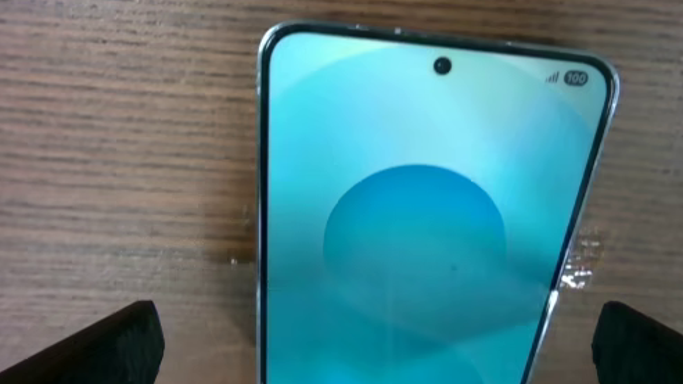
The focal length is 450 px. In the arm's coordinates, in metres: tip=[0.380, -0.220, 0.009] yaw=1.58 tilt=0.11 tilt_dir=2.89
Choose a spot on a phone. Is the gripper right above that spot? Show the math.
Phone: at (432, 132)
Going straight down, the gripper lands at: (378, 294)
Error right in the image ≈ 0.011 m
Error up in the image ≈ 0.040 m
Image right, in the arm's axes = (cos(yaw), sin(yaw)) = (cos(1.58), sin(1.58)) = (-0.009, 1.000)
Image up, in the arm's axes = (-sin(yaw), cos(yaw)) = (-1.000, -0.009)
Move = error right × image right + error up × image up = 0.011 × (-0.009, 1.000) + 0.040 × (-1.000, -0.009) = (-0.040, 0.011) m
Goal = tip + move = (0.380, -0.220) + (-0.040, 0.011) = (0.340, -0.209) m
Length of the move = √((-0.040)² + 0.011²) = 0.041 m
Lined up (within 0.02 m)? 0.041 ≥ 0.02, so no
